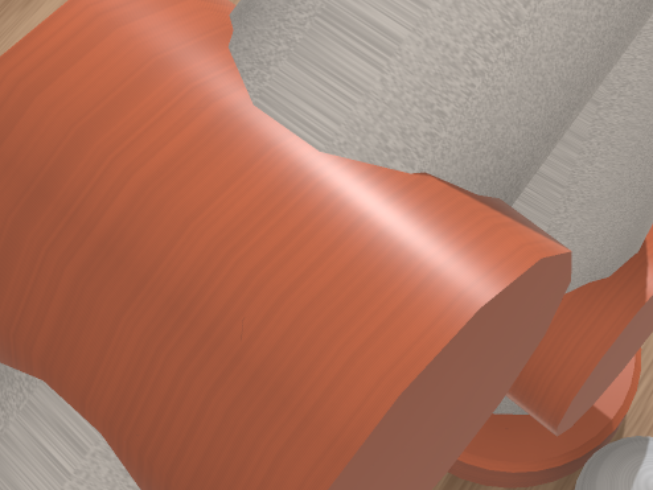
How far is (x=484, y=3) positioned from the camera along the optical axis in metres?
0.28

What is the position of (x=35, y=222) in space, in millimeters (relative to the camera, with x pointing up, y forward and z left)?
(5, 273, 60)

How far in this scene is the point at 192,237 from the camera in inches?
10.29

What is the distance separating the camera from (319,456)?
24.8 cm

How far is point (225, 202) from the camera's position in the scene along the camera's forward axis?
26.4cm

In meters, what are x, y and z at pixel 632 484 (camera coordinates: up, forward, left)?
(-0.113, 0.629, -0.144)

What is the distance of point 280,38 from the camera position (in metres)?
0.28

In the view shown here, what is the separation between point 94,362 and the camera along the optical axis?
0.890 ft

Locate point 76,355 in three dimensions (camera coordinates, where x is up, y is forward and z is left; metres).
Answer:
(-0.023, 0.274, 0.052)

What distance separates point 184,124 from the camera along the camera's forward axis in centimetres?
27.3

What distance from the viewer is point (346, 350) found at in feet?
0.82

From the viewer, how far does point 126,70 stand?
0.28 meters
